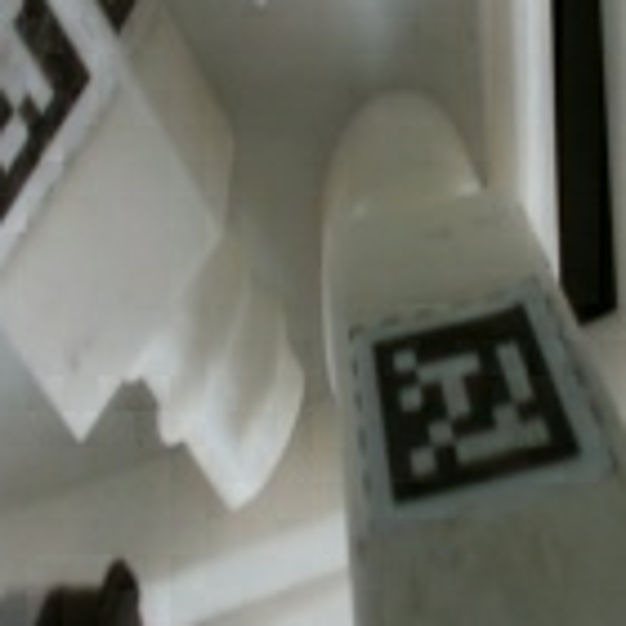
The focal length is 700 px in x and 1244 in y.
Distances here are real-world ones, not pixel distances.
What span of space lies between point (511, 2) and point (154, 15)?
2.54 inches

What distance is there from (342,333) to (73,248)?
4.3 centimetres

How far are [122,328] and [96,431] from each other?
0.039 m

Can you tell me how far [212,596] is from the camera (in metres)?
0.134

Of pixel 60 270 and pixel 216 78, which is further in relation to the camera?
pixel 216 78

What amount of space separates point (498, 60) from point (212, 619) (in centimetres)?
8.0

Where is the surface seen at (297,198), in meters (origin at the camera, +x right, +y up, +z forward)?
(-0.003, 0.013, 0.142)

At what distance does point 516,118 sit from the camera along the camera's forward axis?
129 millimetres

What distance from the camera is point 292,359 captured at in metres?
0.131

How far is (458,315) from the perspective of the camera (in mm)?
95

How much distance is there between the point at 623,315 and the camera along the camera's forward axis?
147 millimetres

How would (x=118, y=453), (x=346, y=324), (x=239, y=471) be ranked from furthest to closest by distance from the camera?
(x=118, y=453), (x=239, y=471), (x=346, y=324)

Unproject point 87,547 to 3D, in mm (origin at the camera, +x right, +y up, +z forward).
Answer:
(-43, -26, 145)

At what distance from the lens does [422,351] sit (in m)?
0.093

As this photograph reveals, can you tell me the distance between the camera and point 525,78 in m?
0.127

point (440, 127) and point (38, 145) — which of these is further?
point (440, 127)

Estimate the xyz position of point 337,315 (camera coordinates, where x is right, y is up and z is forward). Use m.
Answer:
(0.004, 0.000, 0.101)

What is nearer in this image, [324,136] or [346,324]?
[346,324]

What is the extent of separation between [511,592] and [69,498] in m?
0.108

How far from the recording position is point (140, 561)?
13.9cm

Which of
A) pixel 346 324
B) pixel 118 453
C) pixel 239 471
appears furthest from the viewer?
pixel 118 453

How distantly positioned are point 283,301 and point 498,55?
0.051 meters

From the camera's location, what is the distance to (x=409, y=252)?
0.349 feet
